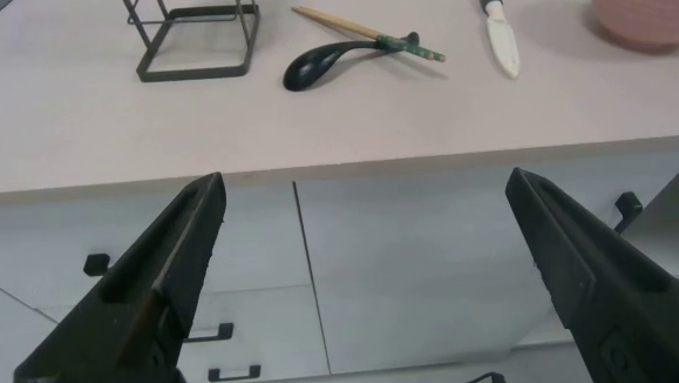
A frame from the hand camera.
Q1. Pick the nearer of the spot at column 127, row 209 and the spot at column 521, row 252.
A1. The spot at column 127, row 209

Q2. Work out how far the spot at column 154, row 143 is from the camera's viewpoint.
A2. About 31.9 cm

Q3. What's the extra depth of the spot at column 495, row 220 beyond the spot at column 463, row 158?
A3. About 10.5 cm

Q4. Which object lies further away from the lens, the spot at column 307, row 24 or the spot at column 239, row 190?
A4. The spot at column 307, row 24

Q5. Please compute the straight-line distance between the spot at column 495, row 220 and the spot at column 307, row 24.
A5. About 31.7 cm

